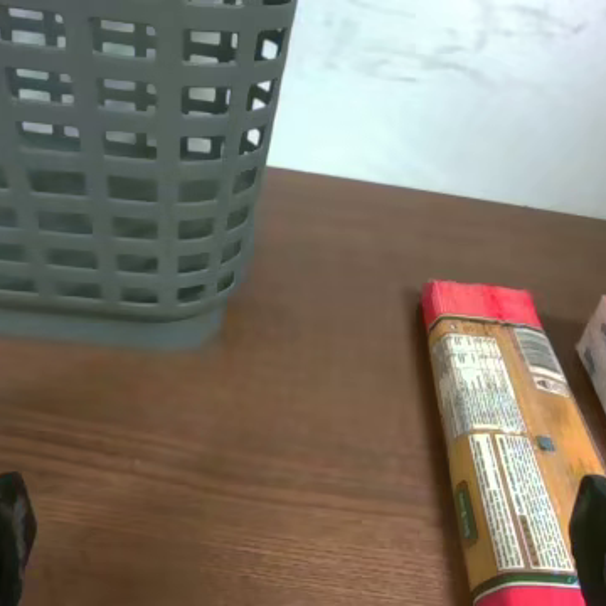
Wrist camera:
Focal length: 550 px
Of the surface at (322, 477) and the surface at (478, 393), the surface at (322, 477) is lower.
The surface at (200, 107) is 0.161 m above the table.
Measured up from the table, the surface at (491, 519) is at 0.031 m.
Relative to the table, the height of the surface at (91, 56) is 0.182 m.
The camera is 0.245 m above the table.
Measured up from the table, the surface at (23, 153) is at 0.136 m.
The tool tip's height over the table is 0.161 m.
